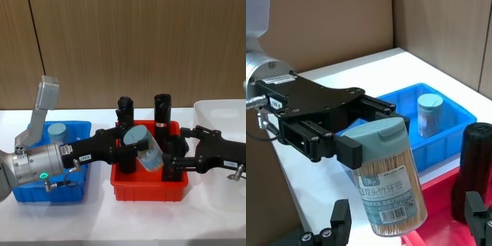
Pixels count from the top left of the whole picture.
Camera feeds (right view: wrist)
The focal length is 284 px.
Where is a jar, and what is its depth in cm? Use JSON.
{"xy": [387, 181], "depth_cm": 19.9}
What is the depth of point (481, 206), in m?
0.149
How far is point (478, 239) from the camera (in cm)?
13.8
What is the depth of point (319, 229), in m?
0.421
